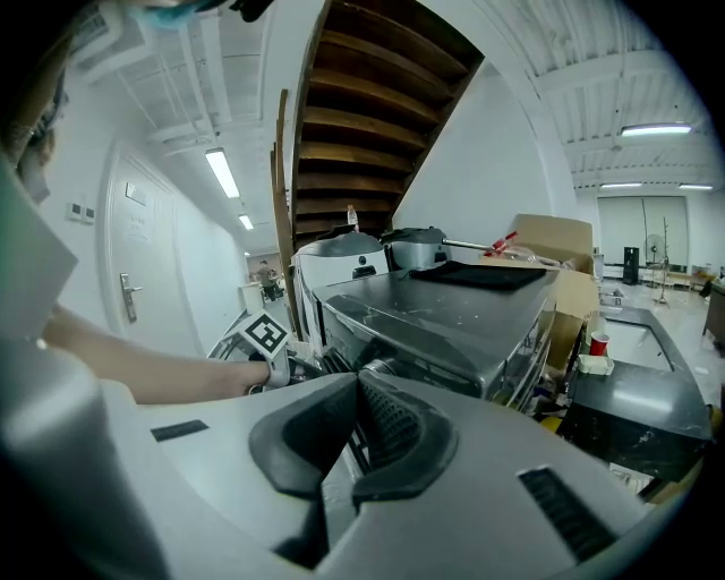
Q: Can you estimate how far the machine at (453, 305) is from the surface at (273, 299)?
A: Around 174.3 inches, point to point.
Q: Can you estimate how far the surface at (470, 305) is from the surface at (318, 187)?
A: Around 61.0 inches, point to point.
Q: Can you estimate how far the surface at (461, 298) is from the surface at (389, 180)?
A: Around 72.7 inches, point to point.
